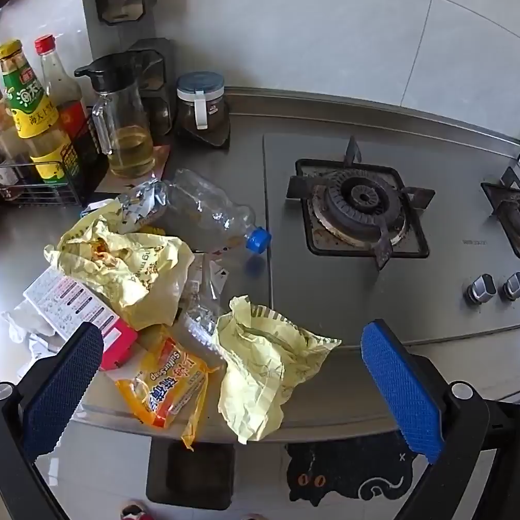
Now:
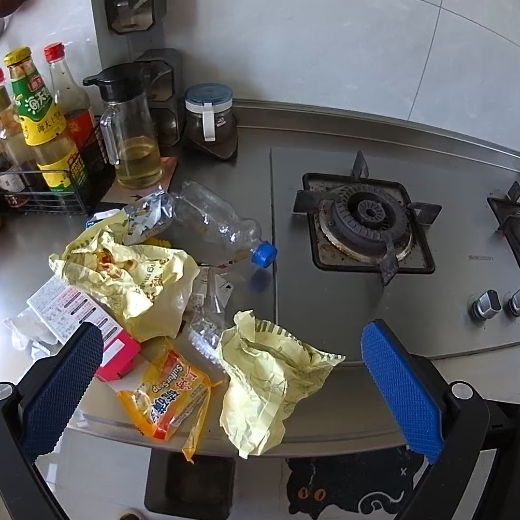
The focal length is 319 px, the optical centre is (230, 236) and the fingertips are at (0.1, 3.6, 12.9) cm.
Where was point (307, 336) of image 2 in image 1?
[303, 320]
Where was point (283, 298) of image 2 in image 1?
[277, 283]
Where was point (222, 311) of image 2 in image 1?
[218, 297]
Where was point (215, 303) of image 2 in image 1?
[211, 290]
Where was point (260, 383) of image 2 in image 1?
[257, 368]
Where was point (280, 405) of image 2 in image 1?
[277, 390]
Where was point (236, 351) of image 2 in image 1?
[233, 337]
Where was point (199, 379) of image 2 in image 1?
[197, 366]
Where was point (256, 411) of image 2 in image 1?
[254, 396]
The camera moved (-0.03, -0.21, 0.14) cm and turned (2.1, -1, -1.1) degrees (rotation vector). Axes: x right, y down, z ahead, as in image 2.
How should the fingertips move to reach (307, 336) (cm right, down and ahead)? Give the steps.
Same point in image 1: (303, 320)
Lens distortion: small
Without the rotation = (303, 320) rotated by (-2.1, 1, 1.1) degrees = (308, 334)
Shift in y = 334 - 336 = -2 px, too small to triangulate
Depth: about 33.7 cm
Right of the camera: about 8.7 cm
Down from the camera: about 11.2 cm
Offset = (right, down, depth) - fingertips = (8.7, 11.2, 33.7) - (0.1, 3.6, 12.9) = (8.6, 7.6, 20.8) cm
Is that point where the fingertips would close? no
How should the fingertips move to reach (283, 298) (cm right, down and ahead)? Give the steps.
Same point in image 1: (277, 283)
Lens distortion: small
Without the rotation = (277, 283) rotated by (-2.1, 1, 1.1) degrees = (282, 296)
Shift in y = 296 - 298 = -2 px, too small to triangulate
Depth: about 36.9 cm
Right of the camera: about 6.3 cm
Down from the camera: about 7.4 cm
Offset = (right, down, depth) - fingertips = (6.3, 7.4, 36.9) - (0.1, 3.6, 12.9) = (6.2, 3.8, 24.0) cm
Is that point where the fingertips would close? no
